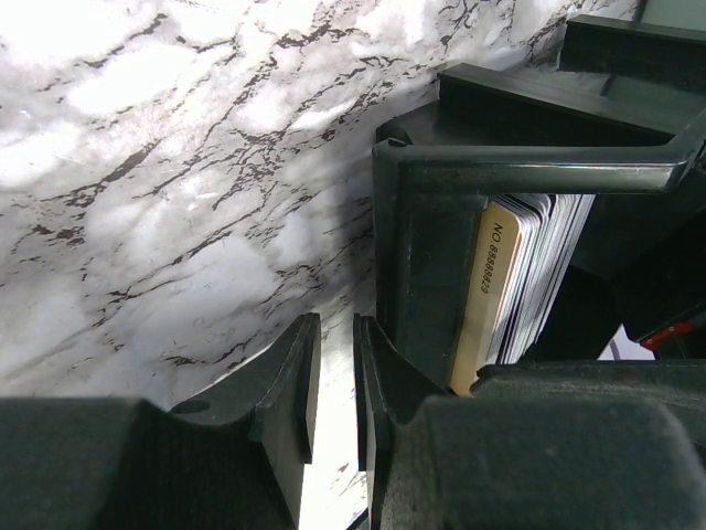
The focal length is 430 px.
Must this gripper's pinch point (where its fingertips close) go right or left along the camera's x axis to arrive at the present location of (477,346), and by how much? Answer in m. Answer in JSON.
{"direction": "right", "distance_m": 0.046}

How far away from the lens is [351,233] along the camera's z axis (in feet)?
0.498

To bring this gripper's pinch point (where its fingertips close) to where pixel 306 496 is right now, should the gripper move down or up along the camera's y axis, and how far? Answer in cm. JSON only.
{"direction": "down", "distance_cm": 10.3}

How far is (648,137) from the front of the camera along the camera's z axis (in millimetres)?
104

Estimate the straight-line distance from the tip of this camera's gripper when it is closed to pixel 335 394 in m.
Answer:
0.065

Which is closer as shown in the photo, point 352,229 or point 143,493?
point 143,493

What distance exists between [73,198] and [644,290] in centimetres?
21.1

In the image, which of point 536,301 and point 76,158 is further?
point 536,301

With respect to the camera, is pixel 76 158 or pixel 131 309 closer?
pixel 76 158

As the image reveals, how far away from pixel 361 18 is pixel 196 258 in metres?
0.075

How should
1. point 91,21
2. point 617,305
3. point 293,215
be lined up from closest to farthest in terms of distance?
point 91,21
point 293,215
point 617,305

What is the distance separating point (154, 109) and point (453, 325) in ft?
0.338

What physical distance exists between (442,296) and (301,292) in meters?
0.048

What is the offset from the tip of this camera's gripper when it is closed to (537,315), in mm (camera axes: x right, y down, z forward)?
(73, -3, 8)

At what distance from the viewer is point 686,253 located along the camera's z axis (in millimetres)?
176

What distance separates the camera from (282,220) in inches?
4.94

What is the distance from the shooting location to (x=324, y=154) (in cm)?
12.5

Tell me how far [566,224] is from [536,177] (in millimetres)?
41

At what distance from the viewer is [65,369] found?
0.322ft

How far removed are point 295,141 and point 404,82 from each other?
44 millimetres

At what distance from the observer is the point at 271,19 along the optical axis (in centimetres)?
9.5

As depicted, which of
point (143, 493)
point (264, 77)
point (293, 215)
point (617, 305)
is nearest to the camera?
point (143, 493)

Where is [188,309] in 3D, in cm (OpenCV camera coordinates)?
(-4.5, 1.1, 11.6)

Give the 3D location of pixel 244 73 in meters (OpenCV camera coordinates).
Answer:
(-0.025, -0.044, 0.096)

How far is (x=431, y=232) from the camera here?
111 mm

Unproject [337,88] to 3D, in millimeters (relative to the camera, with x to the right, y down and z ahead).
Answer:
(-5, -49, 117)

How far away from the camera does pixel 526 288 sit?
13.2 cm
